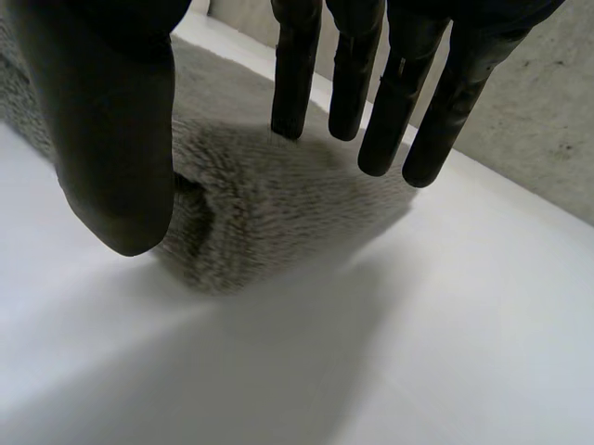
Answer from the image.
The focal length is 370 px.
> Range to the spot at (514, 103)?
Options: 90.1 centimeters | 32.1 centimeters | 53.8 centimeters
53.8 centimeters
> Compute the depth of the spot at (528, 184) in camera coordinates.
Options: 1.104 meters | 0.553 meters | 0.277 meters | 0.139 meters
0.553 meters
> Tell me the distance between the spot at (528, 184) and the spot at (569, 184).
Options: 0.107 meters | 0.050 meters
0.050 meters
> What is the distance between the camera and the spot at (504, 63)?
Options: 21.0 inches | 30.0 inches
21.0 inches
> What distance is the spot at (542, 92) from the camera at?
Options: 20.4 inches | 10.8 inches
20.4 inches
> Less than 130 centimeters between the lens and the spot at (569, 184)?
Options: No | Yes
Yes
